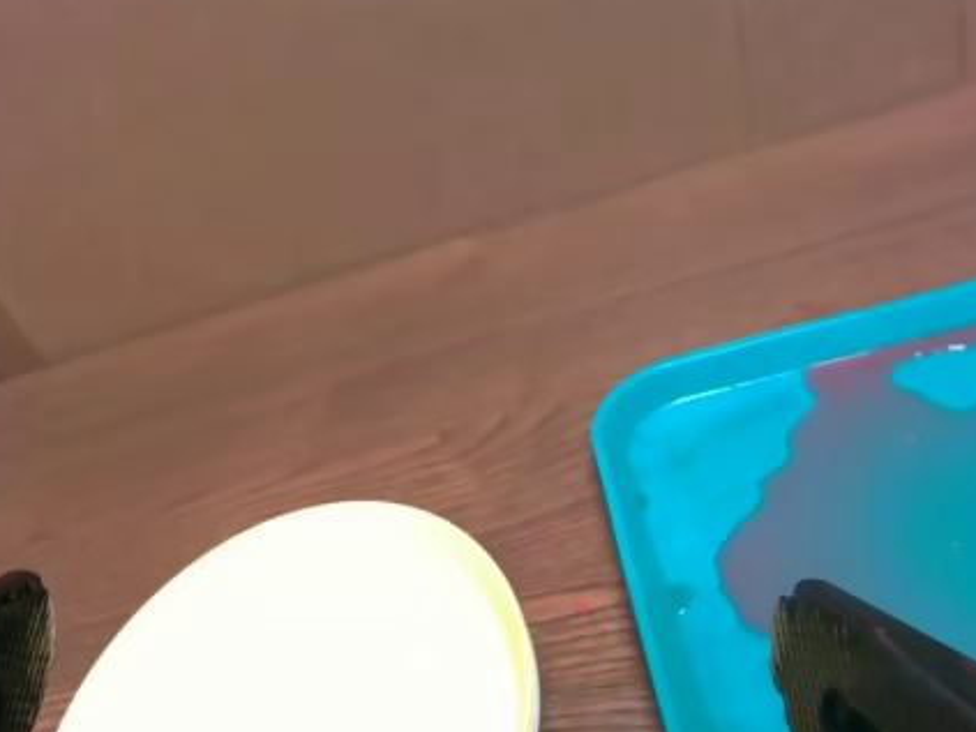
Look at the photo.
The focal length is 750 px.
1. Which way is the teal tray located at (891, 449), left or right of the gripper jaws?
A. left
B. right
B
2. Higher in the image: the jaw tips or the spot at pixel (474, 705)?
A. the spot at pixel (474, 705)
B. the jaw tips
B
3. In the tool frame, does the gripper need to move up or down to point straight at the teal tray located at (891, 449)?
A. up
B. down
B
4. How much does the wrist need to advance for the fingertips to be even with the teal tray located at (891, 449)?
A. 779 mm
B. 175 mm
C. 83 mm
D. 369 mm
B
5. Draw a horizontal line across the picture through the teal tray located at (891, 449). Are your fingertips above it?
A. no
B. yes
A
